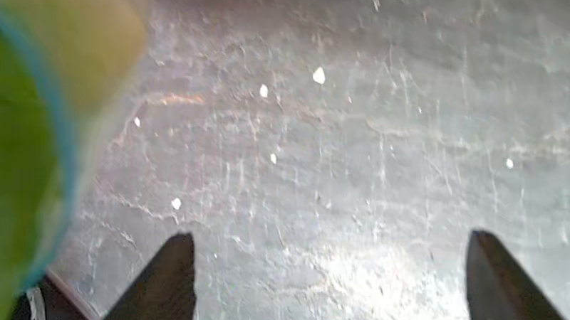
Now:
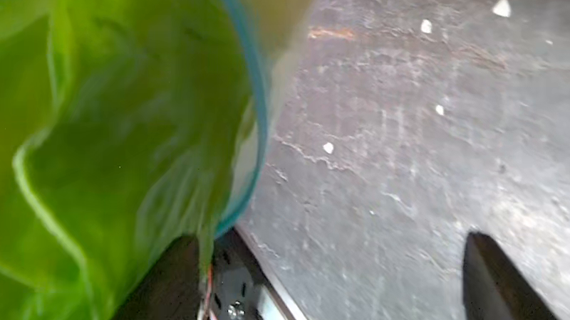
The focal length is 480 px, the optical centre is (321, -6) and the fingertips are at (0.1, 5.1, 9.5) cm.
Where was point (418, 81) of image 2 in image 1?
[256, 136]
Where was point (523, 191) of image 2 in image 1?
[333, 215]
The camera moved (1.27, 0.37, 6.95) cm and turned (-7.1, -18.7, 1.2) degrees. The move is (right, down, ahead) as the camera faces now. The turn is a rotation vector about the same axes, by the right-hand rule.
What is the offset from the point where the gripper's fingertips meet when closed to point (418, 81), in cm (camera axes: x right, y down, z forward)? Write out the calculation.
Match in image 1: (256, 136)
Lens distortion: small
Without the rotation = (256, 136) rotated by (7.1, 18.7, -1.2) degrees = (416, 74)
Disparity in y = 74 - 81 = -7 px, too small to triangulate
Depth: about 27.7 cm
Right of the camera: about 5.6 cm
Down from the camera: about 4.7 cm
From the fingertips = (right, down, depth) - fingertips = (5.6, 4.7, 27.7) - (0.1, 5.1, 9.5) = (5.5, -0.4, 18.2) cm
Would the fingertips close on that exact spot? no
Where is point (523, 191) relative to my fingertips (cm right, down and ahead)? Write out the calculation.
Match in image 1: (333, 215)
Lens distortion: small, but non-square pixels can throw off triangulation
Depth: about 22.3 cm
Right of the camera: about 9.4 cm
Down from the camera: about 8.6 cm
From the fingertips = (right, down, depth) - fingertips = (9.4, 8.6, 22.3) - (0.1, 5.1, 9.5) = (9.3, 3.5, 12.8) cm
Would the fingertips close on that exact spot? no
